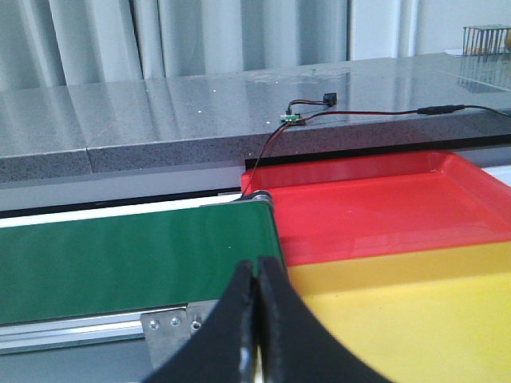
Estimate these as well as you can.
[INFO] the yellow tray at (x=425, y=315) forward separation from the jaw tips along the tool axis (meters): 0.19
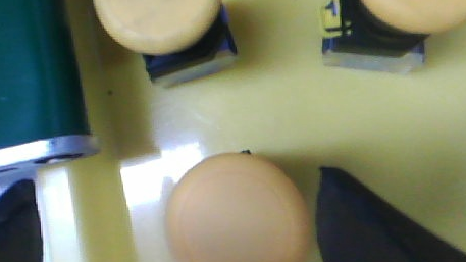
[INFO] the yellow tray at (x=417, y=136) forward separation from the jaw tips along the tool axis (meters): 0.08
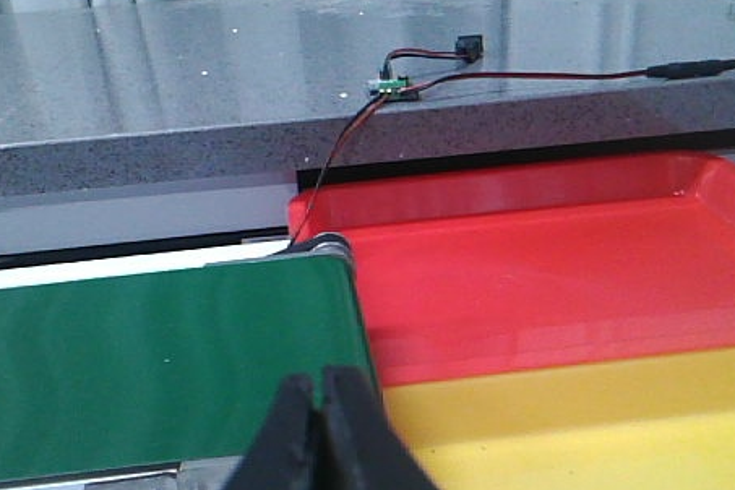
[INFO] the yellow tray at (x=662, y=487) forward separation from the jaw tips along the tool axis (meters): 0.19
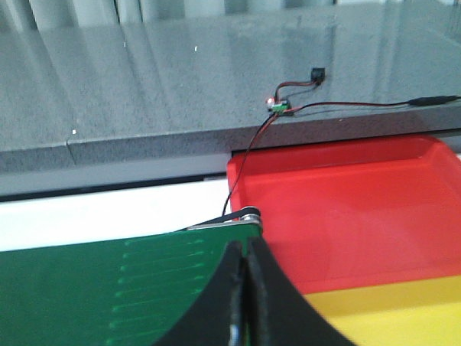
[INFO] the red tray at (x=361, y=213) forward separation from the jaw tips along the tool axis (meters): 0.35
